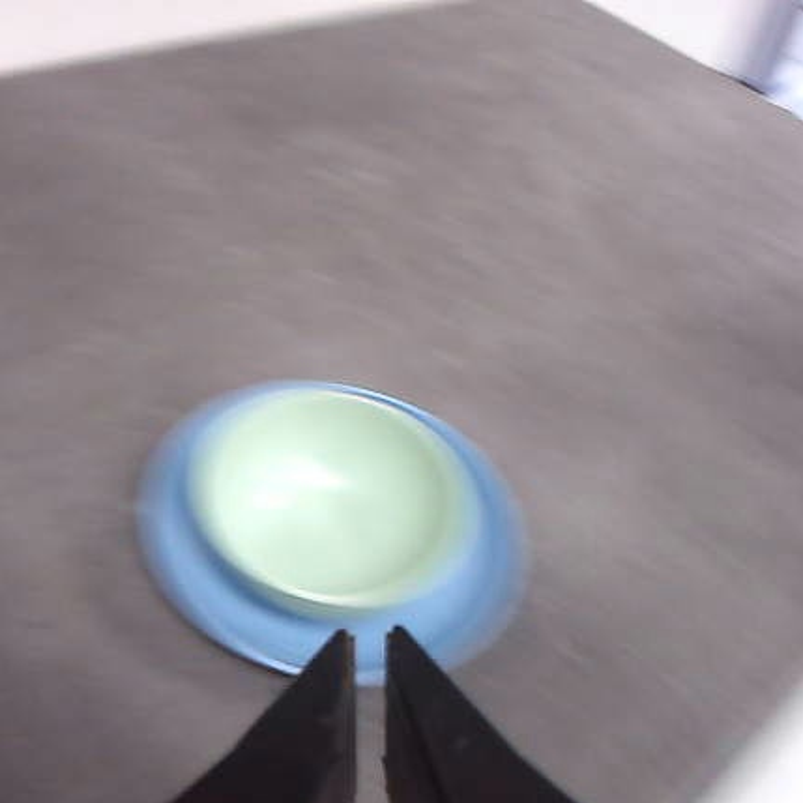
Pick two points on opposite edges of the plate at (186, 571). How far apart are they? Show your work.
True size ≈ 22.1 cm
Edge pixels: (139, 502), (520, 562)
Apparent size = √((520 − 139)² + (562 − 502)²) = 386 px
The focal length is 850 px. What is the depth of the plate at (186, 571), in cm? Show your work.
Depth = focal length × true size / apparent size = 850 × 22.1 / 386 = 48.7 cm
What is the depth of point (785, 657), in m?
0.478
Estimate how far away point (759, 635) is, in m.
0.486
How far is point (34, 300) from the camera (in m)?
0.584
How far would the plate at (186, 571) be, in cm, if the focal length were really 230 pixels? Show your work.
Depth = focal length × true size / apparent size = 230 × 22.1 / 386 = 13.2 cm
